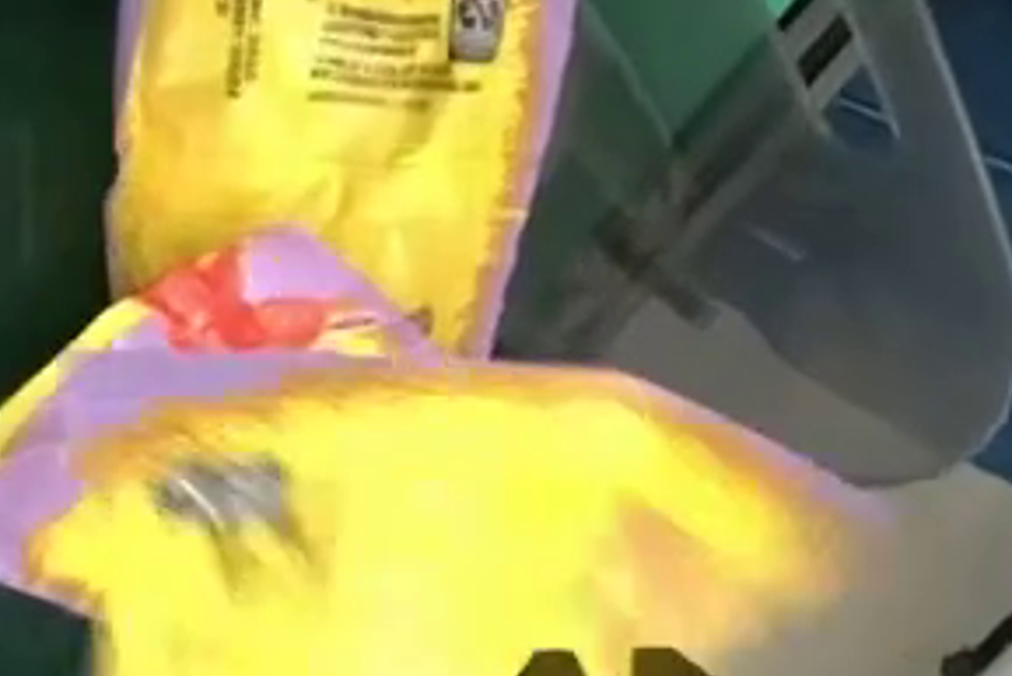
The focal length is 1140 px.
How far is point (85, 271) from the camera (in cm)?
19.3
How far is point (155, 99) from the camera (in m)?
0.160
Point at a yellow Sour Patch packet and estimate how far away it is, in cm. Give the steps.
Location: (334, 61)
Endpoints: (117, 85), (539, 156)
Apparent size = √((539 - 117)² + (156 - 85)²) = 428 px
Actual size ≈ 6.9 cm
Depth = focal length · actual size / apparent size = 1140 · 6.9 / 428 = 18.4 cm
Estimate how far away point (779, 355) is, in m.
0.197
